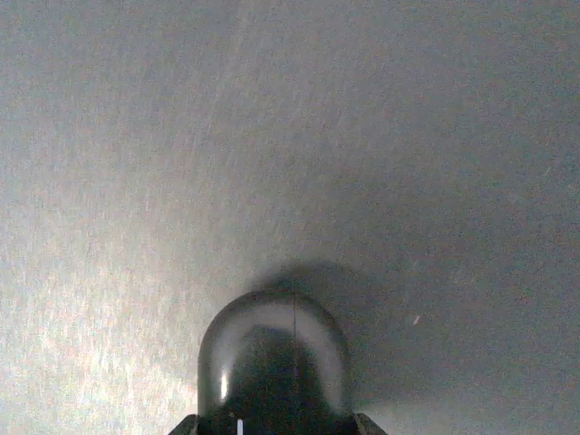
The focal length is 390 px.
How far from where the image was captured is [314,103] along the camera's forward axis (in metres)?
0.118

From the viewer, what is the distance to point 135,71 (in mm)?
119

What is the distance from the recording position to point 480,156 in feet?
0.386

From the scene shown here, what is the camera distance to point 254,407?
85 mm

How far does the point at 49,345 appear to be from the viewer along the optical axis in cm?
12.0

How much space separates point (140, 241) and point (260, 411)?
6.3cm

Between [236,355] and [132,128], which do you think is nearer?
[236,355]

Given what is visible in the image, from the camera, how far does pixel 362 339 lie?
11.9 cm

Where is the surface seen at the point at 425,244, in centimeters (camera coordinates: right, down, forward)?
(4.0, 0.8, 11.8)

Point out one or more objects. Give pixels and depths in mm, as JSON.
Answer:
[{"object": "small black oval case", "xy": [273, 358], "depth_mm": 87}]

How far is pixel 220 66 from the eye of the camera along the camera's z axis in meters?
0.119

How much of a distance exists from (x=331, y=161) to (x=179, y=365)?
0.255ft

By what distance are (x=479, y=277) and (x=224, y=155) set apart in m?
0.084

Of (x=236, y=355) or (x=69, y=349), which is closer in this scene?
(x=236, y=355)

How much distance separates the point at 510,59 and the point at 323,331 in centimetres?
9.6

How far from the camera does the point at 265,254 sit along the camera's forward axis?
4.68 inches

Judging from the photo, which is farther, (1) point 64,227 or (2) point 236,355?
(1) point 64,227

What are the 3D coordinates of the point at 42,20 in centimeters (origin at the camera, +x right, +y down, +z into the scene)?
(-7.9, -6.3, 12.0)
